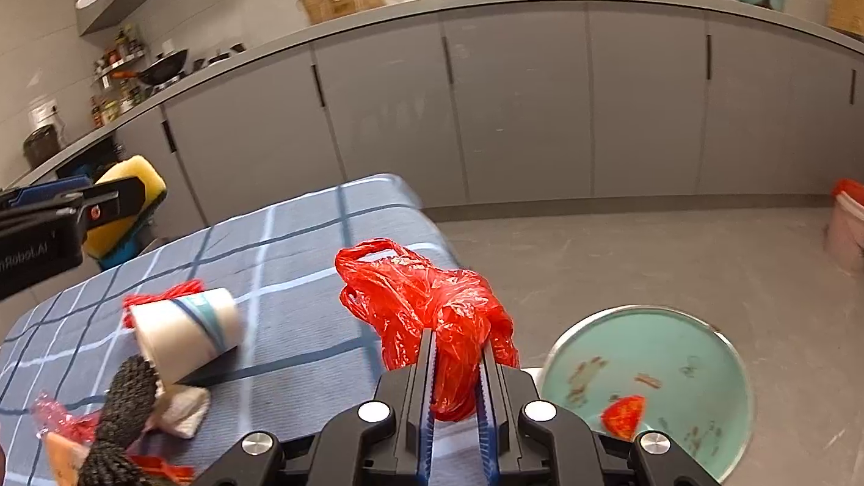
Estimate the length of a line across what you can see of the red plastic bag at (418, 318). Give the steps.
Actual size ≈ 4.7 cm
Endpoints: (383, 353), (469, 270)
Size in the image = √((469 - 383)² + (353 - 270)²) = 120 px
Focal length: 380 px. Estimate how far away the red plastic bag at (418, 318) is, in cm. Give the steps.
Depth = focal length × actual size / size in the image = 380 × 4.7 / 120 = 14.9 cm
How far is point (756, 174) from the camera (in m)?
1.049
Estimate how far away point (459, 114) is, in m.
1.129
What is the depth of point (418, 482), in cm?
6.2
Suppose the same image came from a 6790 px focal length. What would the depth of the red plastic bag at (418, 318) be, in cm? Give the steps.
Depth = focal length × actual size / size in the image = 6790 × 4.7 / 120 = 265.9 cm
